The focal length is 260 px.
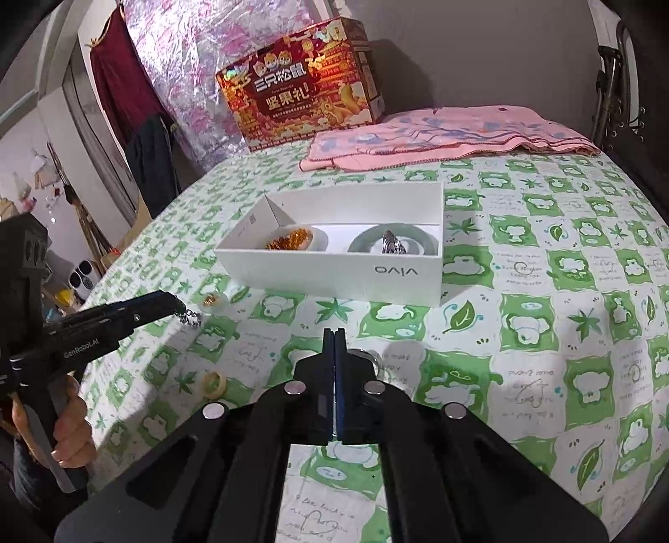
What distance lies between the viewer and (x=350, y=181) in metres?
0.32

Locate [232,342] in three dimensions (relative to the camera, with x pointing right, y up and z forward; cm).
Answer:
(-8.0, -5.4, 18.9)

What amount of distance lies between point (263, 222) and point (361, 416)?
0.767 ft

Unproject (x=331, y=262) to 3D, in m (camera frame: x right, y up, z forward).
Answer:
(-0.001, 0.008, 0.165)

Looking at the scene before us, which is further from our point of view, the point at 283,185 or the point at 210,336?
the point at 283,185

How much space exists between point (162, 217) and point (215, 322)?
0.45m

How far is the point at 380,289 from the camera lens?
0.553ft

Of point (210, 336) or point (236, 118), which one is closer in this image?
point (210, 336)

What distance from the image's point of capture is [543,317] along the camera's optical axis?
12.5 centimetres

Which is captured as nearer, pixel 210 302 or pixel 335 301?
pixel 335 301

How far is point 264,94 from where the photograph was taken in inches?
20.48

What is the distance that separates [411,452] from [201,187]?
0.66 metres

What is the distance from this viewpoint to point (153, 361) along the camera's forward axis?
0.637 feet

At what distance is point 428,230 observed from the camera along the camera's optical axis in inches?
8.45

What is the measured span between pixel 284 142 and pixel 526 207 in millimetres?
610

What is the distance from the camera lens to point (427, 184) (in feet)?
0.64

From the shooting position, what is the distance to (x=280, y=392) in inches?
2.90

